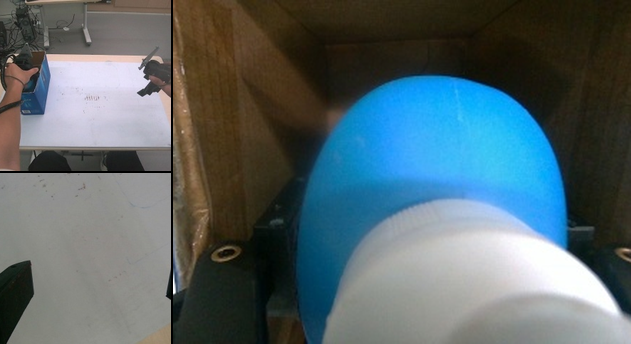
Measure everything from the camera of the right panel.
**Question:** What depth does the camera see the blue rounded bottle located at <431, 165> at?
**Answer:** 76 millimeters.

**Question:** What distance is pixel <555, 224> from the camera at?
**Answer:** 89 millimeters.

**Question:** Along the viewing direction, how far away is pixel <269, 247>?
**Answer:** 82 millimeters.

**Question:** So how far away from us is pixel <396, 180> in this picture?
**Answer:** 75 millimeters.

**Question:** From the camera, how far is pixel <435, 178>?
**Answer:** 76 millimeters.

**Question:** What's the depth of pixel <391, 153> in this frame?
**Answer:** 76 millimeters.

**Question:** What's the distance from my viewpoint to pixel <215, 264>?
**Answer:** 72 millimeters.

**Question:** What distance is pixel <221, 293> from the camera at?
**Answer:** 65 millimeters.

